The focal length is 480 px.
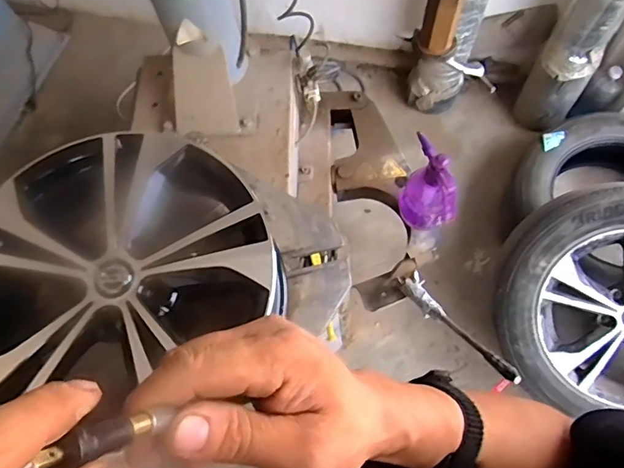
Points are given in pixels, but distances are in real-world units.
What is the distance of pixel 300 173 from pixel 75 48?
113.6 cm

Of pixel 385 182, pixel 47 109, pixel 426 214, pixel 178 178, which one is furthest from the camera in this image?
pixel 47 109

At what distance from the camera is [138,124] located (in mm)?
1198

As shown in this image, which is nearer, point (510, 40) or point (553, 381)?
point (553, 381)

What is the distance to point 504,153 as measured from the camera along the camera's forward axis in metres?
1.557

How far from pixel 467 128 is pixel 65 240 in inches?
50.06

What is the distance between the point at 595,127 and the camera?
1.407m

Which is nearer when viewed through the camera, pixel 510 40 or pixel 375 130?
pixel 375 130

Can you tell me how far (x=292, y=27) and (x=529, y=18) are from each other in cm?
78.6

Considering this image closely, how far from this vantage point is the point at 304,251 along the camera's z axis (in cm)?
84.3

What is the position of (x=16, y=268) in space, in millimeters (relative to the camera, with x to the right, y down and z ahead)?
(-400, 46, 679)

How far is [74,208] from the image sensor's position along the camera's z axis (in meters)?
0.742

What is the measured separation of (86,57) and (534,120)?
157.2cm

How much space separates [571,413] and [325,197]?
0.786 meters

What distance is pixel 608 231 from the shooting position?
107.8 centimetres

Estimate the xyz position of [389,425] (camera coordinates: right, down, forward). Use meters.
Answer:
(0.042, 0.102, 0.264)

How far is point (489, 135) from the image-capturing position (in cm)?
158.2

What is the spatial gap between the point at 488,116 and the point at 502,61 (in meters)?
0.187

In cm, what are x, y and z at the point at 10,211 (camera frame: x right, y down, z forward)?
(-41.8, -3.3, 69.0)

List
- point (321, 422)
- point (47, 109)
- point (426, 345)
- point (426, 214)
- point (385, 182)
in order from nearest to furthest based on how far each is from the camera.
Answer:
point (321, 422)
point (426, 214)
point (385, 182)
point (426, 345)
point (47, 109)

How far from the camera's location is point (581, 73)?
4.371ft

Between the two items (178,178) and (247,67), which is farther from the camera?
(247,67)

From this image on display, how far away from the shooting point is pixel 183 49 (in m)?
1.074
